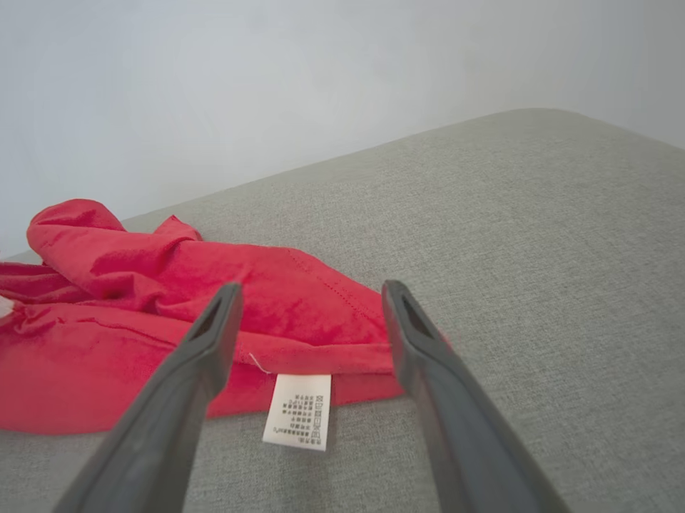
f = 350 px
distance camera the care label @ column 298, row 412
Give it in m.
0.155 meters

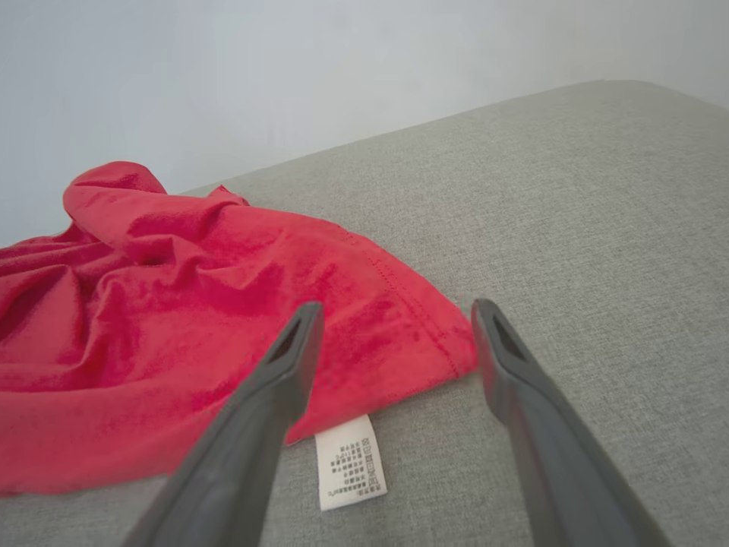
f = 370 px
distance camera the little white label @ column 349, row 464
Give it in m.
0.147 meters

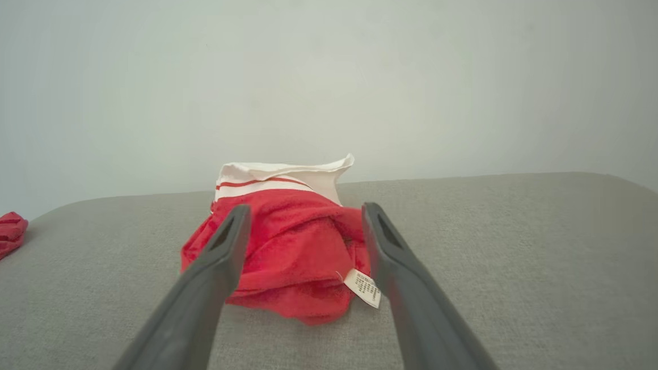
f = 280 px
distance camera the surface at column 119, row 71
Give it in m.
0.614 meters

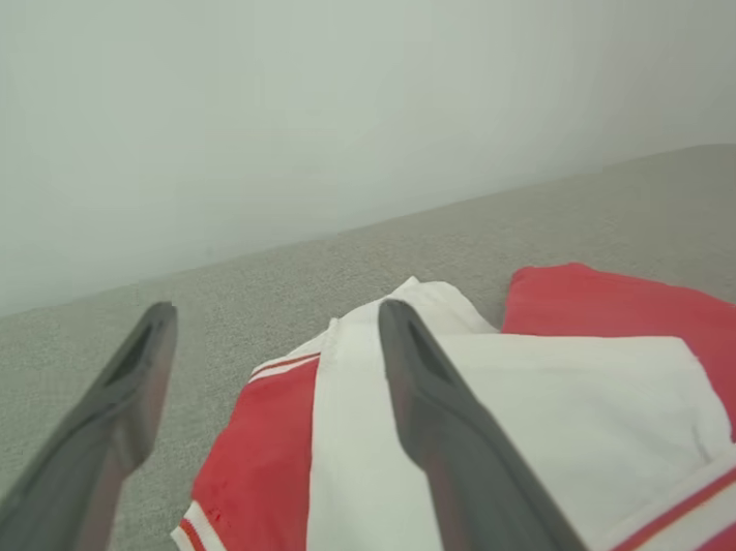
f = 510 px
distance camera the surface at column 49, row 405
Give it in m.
0.218 meters

